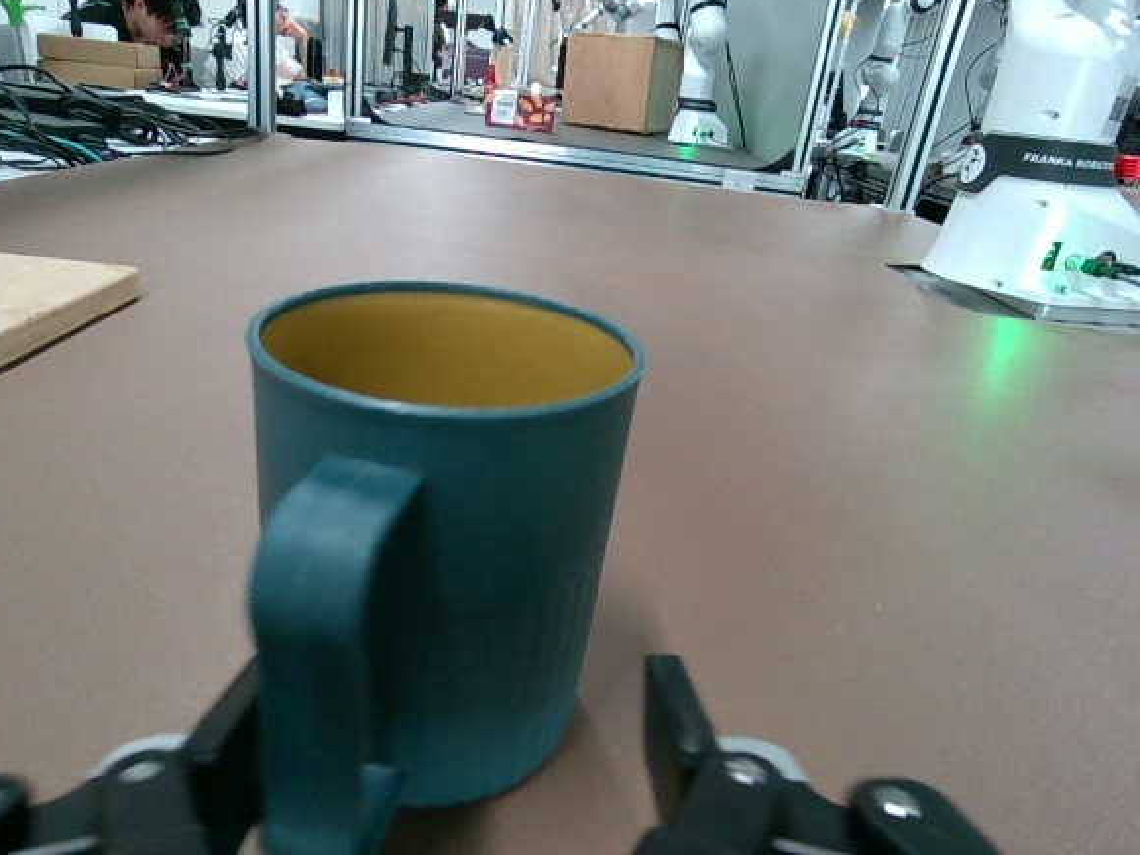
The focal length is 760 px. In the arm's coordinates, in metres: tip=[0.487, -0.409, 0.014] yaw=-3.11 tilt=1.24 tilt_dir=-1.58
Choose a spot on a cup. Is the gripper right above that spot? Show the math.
Cup: at (474, 504)
Going straight down, the gripper lands at: (462, 757)
Offset right in the picture ≈ -0.003 m
Offset up in the picture ≈ -0.018 m (measured in the arm's xy plane; from this camera angle, the point appears above the landing spot)
Picture right, in the arm's axes = (cos(yaw), sin(yaw)) = (cos(-3.11), sin(-3.11)) = (-1.000, -0.032)
Picture up, in the arm's axes = (-sin(yaw), cos(yaw)) = (0.032, -1.000)
Move = offset right * picture right + offset up * picture up = -0.003 * (-1.000, -0.032) + (-0.018) * (0.032, -1.000) = (0.002, 0.018) m
Goal = tip + move = (0.487, -0.409) + (0.002, 0.018) = (0.489, -0.391) m
Distance to move = sqrt(0.002^2 + 0.018^2) = 0.018 m
Lined up (within 0.02 m)? 0.018 < 0.02, so yes
